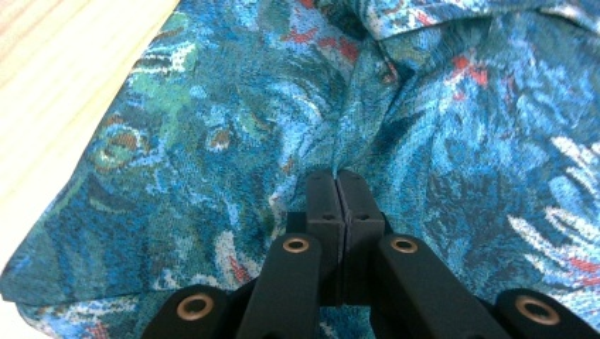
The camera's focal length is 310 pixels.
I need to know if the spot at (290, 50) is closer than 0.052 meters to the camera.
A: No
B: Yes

A: No

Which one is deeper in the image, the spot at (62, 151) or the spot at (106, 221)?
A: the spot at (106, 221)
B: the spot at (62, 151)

B: the spot at (62, 151)

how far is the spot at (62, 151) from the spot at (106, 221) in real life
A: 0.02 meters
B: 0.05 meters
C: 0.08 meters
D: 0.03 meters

B: 0.05 meters

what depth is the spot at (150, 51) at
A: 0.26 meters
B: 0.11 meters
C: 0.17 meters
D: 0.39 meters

B: 0.11 meters

